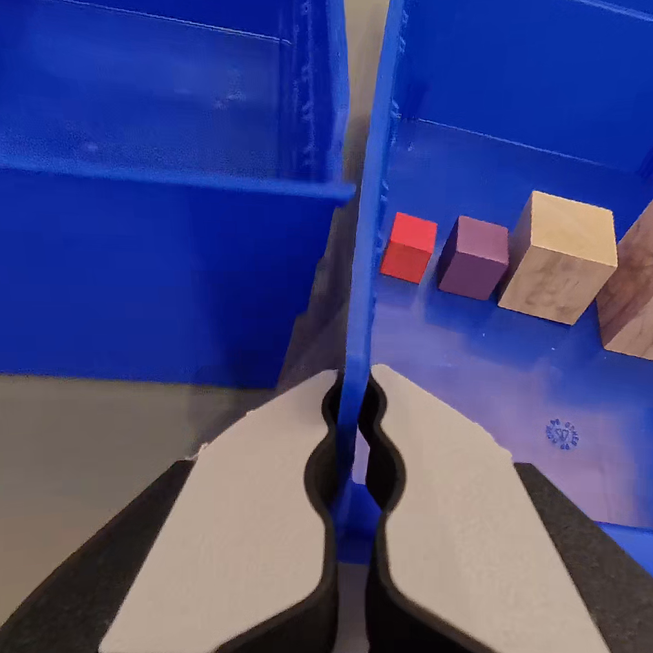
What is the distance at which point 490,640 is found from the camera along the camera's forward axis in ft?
0.191

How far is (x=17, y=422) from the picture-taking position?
18.8cm

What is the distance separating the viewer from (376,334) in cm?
23.4

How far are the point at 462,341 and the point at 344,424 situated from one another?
0.450 feet

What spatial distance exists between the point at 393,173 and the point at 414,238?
0.075 meters

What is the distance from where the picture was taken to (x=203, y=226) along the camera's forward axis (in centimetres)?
13.4

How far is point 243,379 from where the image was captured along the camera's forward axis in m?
0.201

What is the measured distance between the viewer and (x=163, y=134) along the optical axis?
11.65 inches

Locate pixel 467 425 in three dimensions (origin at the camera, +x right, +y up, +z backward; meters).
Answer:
(0.028, -0.020, -0.101)

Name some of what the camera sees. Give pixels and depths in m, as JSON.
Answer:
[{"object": "small red cube", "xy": [409, 245], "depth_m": 0.242}, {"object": "pale wooden cube", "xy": [559, 255], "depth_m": 0.226}, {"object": "purple cube", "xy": [475, 256], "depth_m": 0.239}]

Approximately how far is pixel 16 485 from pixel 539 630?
0.174 meters

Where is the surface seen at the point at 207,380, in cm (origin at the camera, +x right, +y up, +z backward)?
(-4.5, -2.3, -20.1)

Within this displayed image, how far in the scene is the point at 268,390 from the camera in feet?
0.689

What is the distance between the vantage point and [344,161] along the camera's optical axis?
311 mm
